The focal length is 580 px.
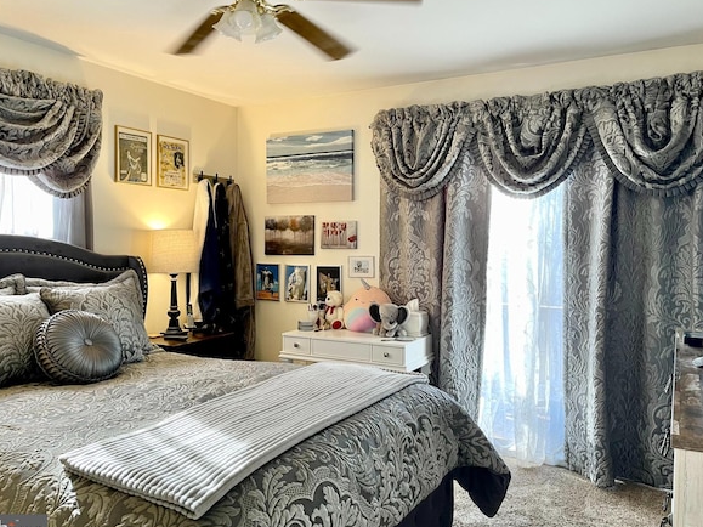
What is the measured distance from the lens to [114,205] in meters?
3.68

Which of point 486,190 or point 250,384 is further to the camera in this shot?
point 486,190

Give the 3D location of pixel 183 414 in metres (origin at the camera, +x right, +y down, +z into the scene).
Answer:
(-0.57, 0.51, 1.97)

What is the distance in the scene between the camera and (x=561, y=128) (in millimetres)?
3428

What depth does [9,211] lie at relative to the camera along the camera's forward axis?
3.15 meters

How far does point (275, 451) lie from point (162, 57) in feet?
8.76

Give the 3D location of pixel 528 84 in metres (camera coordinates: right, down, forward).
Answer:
(1.12, -1.13, 3.64)

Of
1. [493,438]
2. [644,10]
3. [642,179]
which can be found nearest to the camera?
[644,10]

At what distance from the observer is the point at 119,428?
75.4 inches

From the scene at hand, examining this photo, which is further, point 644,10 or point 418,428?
point 644,10

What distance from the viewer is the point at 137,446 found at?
167cm

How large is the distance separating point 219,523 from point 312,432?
1.61 feet

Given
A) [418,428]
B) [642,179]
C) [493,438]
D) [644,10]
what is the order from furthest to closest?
[493,438] → [642,179] → [644,10] → [418,428]

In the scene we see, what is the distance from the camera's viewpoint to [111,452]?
1620 millimetres

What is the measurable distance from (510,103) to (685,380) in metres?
2.06

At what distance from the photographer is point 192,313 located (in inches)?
168

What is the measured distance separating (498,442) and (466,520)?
99 centimetres

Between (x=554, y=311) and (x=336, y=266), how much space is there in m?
1.56

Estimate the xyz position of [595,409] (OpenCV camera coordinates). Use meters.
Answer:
(1.40, 0.84, 3.36)

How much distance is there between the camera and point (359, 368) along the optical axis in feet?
8.75

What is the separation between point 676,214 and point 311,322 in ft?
7.75

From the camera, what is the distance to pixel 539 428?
3.67 m

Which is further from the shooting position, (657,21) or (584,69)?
(584,69)
